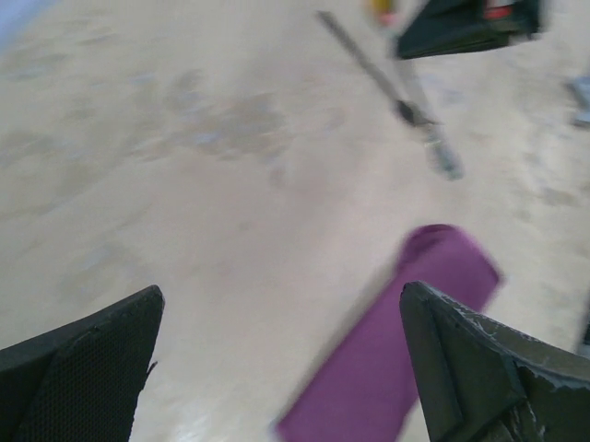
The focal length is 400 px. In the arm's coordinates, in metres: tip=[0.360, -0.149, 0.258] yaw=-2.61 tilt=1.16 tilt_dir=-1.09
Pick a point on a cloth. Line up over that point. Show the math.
Cloth: pixel (358, 398)
Where the gripper would land: (267, 333)
Error right in the picture ≈ 0.082 m
Error up in the picture ≈ -0.056 m
Picture right, in the arm's axes = (cos(yaw), sin(yaw)) = (cos(-2.61), sin(-2.61)) = (-0.862, -0.507)
Picture up, in the arm's axes = (-sin(yaw), cos(yaw)) = (0.507, -0.862)
Move = error right × picture right + error up × picture up = 0.082 × (-0.862, -0.507) + (-0.056) × (0.507, -0.862) = (-0.099, 0.007) m
Target = tip + move = (0.360, -0.149) + (-0.099, 0.007) = (0.261, -0.142) m
Length of the move = √((-0.099)² + 0.007²) = 0.099 m
Lined up before moving (within 0.02 m)? 0.099 ≥ 0.02, so no
